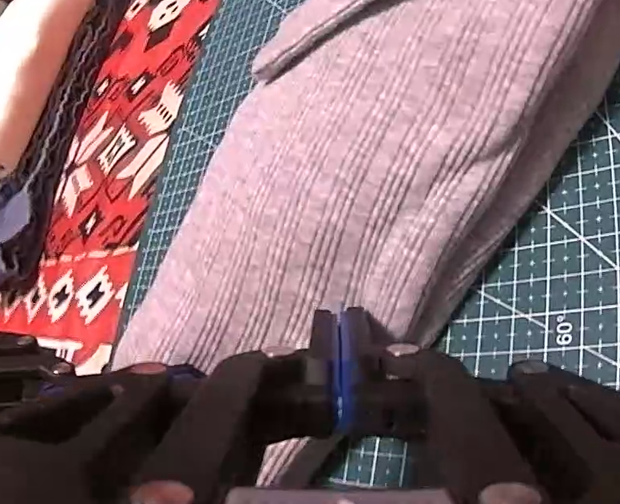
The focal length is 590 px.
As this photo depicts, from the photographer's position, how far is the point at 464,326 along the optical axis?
0.537ft

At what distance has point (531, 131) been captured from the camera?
14.8 centimetres

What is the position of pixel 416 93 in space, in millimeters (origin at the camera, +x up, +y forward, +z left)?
(43, 155, -29)

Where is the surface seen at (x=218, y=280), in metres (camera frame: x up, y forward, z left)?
(-0.009, 0.185, 0.029)

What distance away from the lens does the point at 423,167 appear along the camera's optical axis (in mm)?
153

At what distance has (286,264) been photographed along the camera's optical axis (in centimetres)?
17.1

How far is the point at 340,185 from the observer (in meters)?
0.163

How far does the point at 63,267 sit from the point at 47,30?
0.204 meters

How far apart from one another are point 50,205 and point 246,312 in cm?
29.0

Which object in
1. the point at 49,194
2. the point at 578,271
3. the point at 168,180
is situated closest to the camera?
the point at 578,271

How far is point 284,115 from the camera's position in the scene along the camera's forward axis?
184 mm

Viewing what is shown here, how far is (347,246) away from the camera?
0.163 meters

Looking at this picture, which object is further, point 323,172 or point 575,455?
point 323,172

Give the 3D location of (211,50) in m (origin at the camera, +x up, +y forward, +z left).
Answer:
(0.117, 0.331, 0.059)

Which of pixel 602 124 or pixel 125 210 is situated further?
pixel 125 210

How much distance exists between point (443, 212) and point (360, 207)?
0.074ft

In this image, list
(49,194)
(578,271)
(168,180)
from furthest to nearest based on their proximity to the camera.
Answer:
(49,194) → (168,180) → (578,271)

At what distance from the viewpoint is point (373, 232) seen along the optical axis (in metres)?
0.160

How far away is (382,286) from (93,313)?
205 millimetres

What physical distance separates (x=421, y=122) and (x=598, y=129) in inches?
2.12

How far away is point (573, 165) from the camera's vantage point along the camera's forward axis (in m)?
0.157

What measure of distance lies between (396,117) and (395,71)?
1.4cm

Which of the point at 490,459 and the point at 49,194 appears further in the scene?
the point at 49,194
